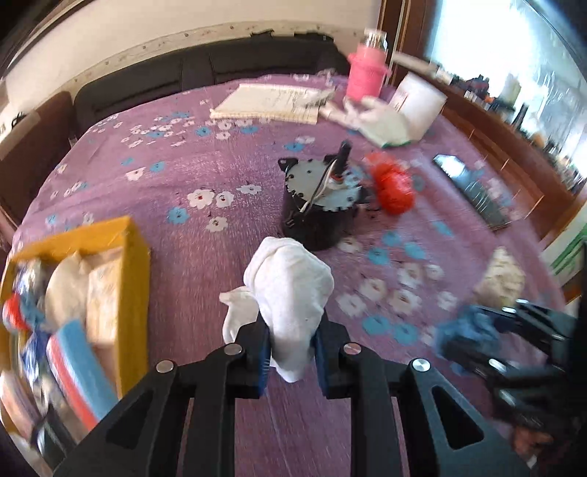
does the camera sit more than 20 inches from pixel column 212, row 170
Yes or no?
No
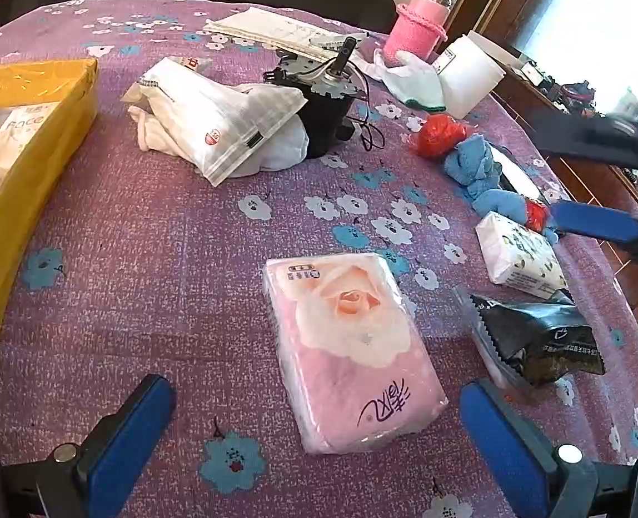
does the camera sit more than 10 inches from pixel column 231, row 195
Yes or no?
No
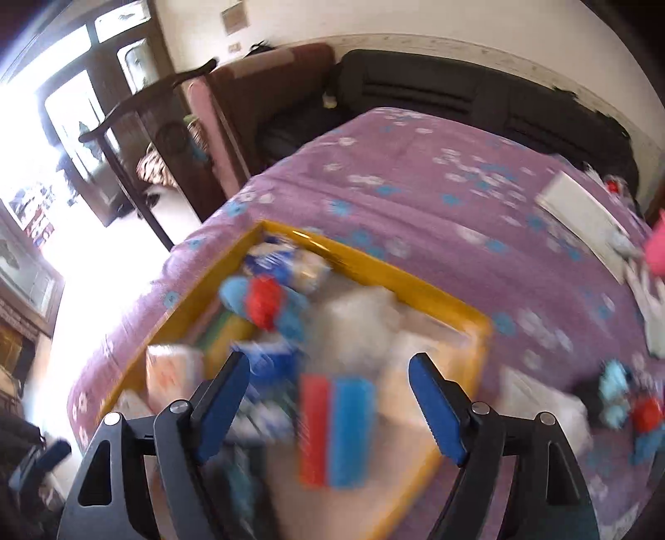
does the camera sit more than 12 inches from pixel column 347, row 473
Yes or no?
No
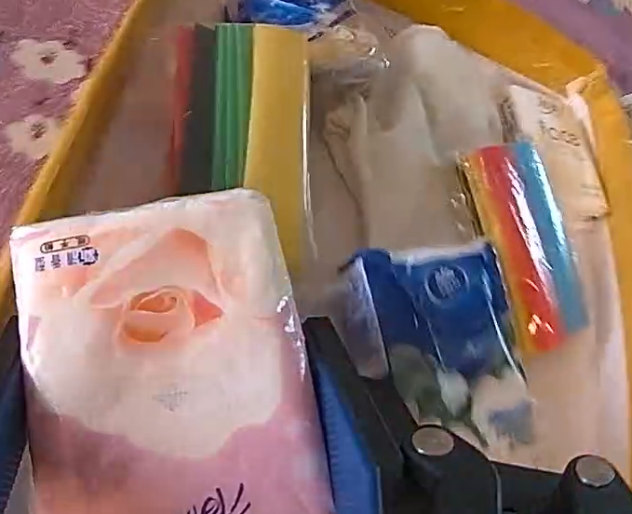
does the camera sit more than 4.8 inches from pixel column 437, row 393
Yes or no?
Yes
